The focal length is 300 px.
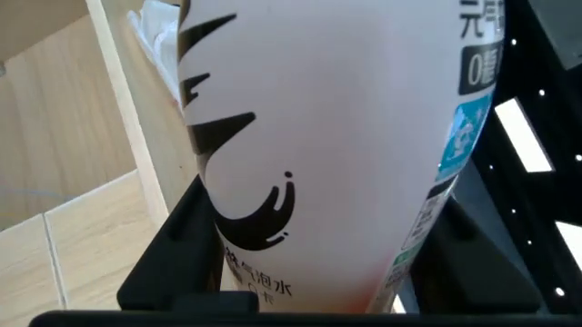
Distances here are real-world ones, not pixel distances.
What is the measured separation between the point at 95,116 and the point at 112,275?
819 millimetres

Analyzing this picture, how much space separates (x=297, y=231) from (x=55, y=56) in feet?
4.27

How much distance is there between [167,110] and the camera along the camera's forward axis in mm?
388

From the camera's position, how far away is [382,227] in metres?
0.07

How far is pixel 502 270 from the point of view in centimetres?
7.0

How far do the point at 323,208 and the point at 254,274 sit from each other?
3.1 cm

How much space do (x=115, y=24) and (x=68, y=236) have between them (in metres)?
0.25

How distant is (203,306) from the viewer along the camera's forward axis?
60 millimetres

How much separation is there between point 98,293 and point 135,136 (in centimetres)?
17.0

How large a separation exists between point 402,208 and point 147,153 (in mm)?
305

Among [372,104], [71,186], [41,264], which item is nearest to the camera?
[372,104]

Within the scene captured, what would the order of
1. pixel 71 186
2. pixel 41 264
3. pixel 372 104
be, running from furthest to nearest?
1. pixel 71 186
2. pixel 41 264
3. pixel 372 104

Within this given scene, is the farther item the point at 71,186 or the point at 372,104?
the point at 71,186

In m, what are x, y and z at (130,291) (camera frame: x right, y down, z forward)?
(-0.036, 0.028, 0.066)

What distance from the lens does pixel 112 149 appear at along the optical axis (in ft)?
3.00

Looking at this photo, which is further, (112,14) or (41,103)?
(41,103)

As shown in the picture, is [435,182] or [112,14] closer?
[435,182]

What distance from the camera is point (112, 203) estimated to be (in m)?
0.32

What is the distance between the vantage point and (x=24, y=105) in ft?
3.34

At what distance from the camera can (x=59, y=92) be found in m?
0.99

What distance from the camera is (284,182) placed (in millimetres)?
62

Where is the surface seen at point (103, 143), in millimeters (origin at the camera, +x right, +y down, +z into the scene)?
(-587, -67, 925)

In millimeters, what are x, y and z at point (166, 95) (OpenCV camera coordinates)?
(-167, -93, 401)
